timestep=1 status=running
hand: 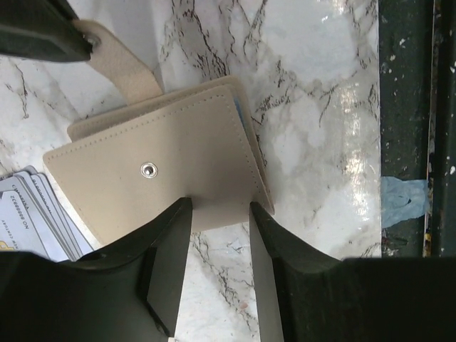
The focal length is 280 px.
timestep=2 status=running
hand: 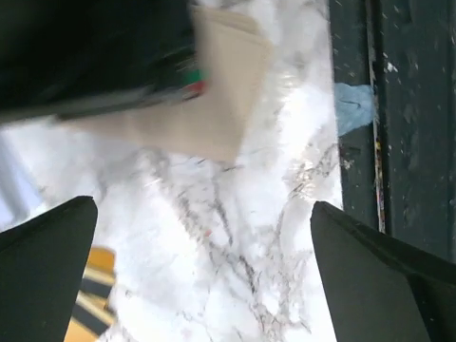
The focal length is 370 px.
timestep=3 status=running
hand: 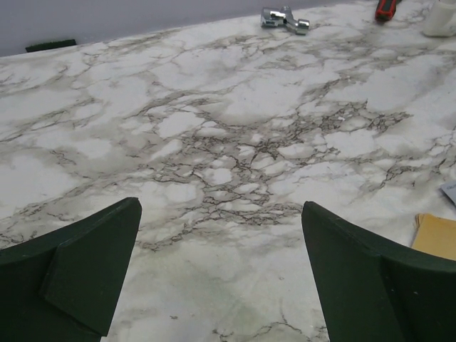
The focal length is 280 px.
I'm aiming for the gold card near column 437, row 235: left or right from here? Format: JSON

{"result": "right"}

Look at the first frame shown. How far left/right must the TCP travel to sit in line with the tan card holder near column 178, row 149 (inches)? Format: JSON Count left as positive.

{"left_in": 0.7}

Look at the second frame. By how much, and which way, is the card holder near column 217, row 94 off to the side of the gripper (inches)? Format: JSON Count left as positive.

{"left_in": -0.3}

